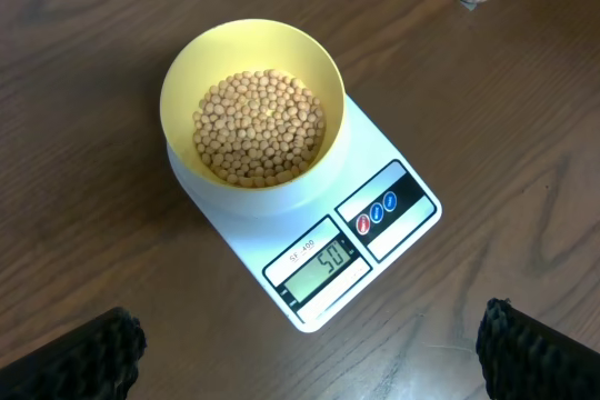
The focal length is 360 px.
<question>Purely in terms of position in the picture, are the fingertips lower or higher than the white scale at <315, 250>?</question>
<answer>Lower</answer>
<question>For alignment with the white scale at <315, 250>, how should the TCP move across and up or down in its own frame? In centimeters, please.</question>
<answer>Right 0.3 centimeters, down 8.5 centimeters</answer>
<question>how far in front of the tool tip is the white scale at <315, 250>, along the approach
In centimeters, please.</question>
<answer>About 16.2 centimeters</answer>
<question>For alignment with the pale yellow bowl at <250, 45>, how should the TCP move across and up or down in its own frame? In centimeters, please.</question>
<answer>Left 4.4 centimeters, up 5.9 centimeters</answer>
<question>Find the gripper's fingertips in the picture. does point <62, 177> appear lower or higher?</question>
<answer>Higher</answer>
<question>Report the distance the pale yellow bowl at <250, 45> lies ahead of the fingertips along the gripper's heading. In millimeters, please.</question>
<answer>About 212 millimeters</answer>
